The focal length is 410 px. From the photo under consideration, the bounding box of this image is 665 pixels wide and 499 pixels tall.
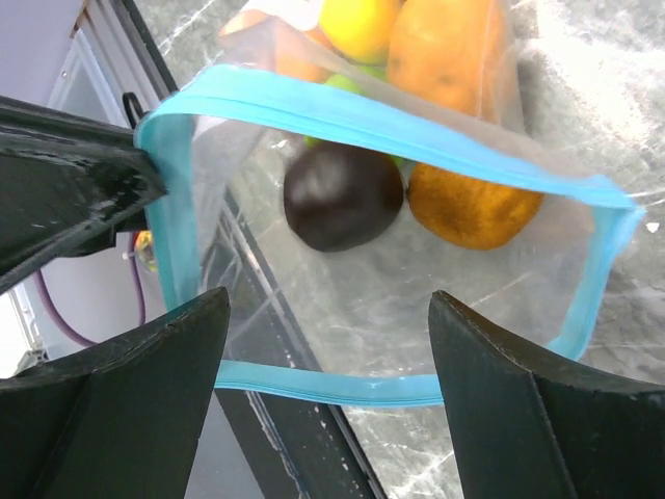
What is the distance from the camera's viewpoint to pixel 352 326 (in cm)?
33.0

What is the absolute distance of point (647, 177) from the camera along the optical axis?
0.213 meters

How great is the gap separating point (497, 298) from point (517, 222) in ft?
0.266

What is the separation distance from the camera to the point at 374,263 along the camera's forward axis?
1.025 feet

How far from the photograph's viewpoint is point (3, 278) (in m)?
0.099

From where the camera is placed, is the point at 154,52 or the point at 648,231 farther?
the point at 154,52

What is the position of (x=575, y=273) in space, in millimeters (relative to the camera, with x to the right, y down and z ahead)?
(137, 15, 236)

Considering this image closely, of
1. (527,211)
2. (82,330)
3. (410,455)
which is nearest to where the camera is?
(527,211)

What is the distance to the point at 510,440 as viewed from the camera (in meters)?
0.076

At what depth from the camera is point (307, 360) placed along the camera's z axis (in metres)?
0.361

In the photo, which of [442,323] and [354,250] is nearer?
[442,323]

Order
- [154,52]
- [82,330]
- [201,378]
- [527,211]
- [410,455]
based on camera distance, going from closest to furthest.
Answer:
[201,378], [527,211], [410,455], [154,52], [82,330]

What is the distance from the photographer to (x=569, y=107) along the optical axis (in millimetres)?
230

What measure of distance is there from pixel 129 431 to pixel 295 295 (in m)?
0.279

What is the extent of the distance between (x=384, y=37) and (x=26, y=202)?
19.2cm

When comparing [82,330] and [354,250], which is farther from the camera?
[82,330]

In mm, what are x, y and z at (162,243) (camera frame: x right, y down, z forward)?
(-50, -1, 114)

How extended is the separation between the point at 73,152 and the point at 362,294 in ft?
0.821

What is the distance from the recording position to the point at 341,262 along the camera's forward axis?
12.98 inches

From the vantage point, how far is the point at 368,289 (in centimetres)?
31.8

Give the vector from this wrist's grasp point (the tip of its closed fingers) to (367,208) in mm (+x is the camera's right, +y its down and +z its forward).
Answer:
(19, -39, 66)

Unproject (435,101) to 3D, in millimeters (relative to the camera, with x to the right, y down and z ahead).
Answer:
(48, -74, 207)

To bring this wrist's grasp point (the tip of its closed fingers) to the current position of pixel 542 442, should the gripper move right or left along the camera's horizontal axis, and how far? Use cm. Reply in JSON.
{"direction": "right", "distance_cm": 3.7}

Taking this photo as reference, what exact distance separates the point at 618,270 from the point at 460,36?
0.152 metres

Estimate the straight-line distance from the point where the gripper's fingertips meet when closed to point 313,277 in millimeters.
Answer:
199

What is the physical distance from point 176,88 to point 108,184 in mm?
388

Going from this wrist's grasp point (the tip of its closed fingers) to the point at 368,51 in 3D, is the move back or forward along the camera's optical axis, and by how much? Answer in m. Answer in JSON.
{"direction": "forward", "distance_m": 0.080}
